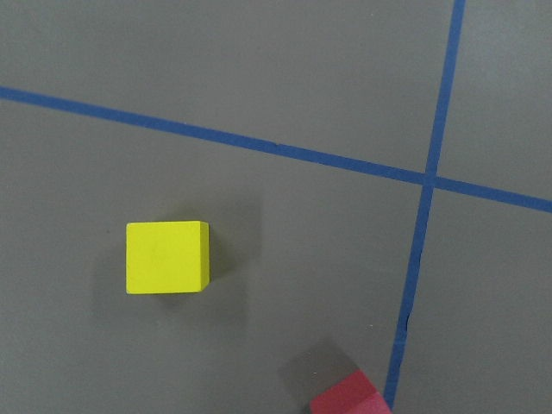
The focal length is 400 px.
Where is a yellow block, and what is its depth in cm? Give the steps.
Pixel: (168, 257)
Edges: (168, 222), (168, 293)
Size in the image = 293 - 222 = 71 px
True size: about 4.9 cm
Depth = focal length * true size / size in the image = 400 * 4.9 / 71 = 27.6 cm
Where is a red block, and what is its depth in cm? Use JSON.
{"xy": [349, 401], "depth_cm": 29.5}
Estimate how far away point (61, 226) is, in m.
0.321
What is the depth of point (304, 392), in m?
0.324
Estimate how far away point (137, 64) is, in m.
0.331
